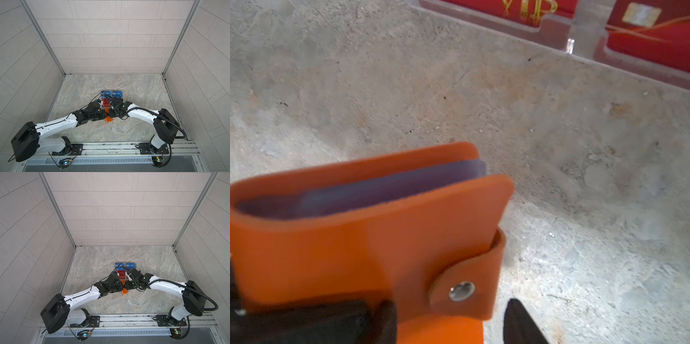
Prompt: the card holder near 341,246 less than 3 cm from the end effector fingertips
True or false?
Response: false

